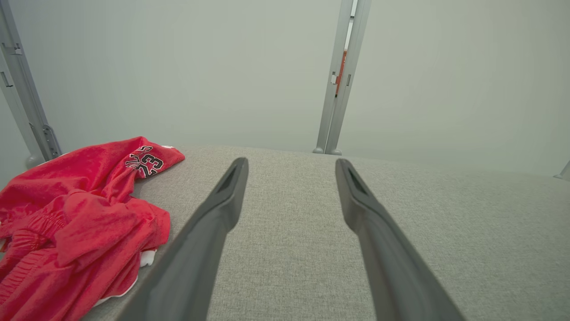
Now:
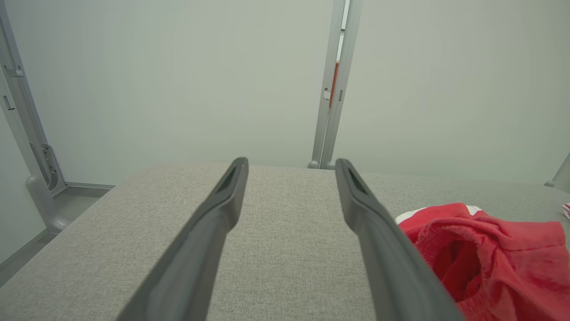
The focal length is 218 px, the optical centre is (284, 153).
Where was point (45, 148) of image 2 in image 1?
[46, 129]
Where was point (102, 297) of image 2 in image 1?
hidden
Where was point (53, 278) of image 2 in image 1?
hidden
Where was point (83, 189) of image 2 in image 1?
hidden
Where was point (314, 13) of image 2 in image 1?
out of view
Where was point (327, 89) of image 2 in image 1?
[335, 73]
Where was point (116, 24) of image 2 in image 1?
[116, 0]
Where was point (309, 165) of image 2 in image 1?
[314, 151]
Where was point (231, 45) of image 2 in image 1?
[236, 24]
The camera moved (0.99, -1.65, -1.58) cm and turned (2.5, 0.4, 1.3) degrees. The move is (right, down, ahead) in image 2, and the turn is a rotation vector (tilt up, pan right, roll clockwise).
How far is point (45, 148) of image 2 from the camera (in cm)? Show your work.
Same point in image 1: (46, 129)
Lens distortion: too large to triangulate
Depth ~ 76.3 cm
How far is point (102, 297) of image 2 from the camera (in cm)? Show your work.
Same point in image 1: hidden, so can't triangulate
Depth ~ 20.9 cm
